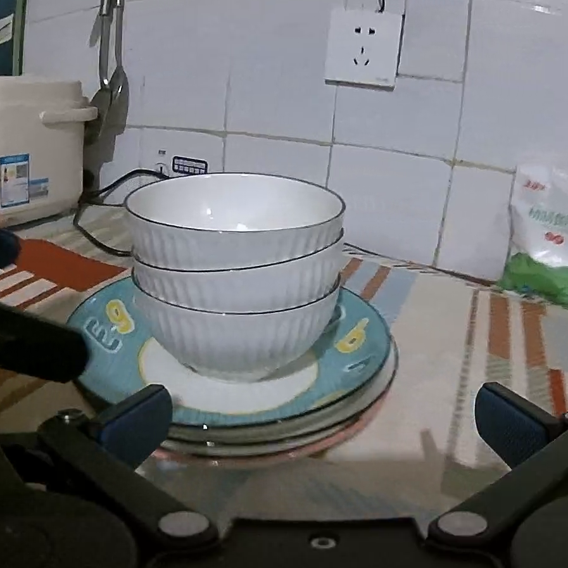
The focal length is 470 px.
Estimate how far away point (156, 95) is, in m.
0.633
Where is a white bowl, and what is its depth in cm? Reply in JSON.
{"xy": [242, 347], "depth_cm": 22.7}
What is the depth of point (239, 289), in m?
0.211
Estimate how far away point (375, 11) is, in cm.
49.8
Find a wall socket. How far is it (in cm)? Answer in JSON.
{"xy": [361, 56], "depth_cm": 51.8}
